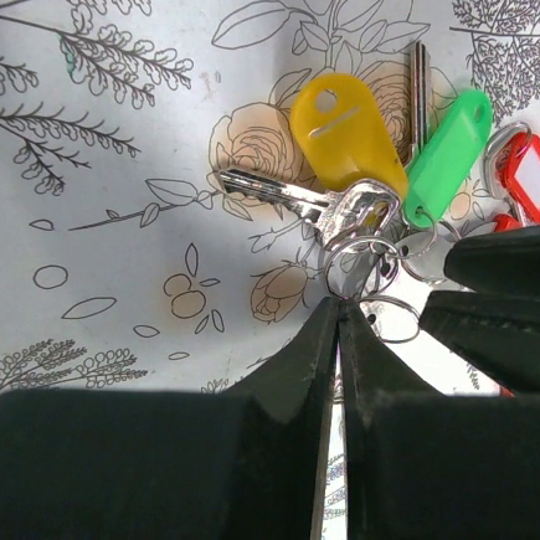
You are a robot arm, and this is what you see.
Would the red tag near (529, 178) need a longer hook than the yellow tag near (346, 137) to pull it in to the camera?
yes
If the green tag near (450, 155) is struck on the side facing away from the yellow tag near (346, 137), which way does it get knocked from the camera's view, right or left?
left
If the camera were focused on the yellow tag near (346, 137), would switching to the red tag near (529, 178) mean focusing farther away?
yes
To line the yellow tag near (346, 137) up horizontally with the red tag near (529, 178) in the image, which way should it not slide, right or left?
left
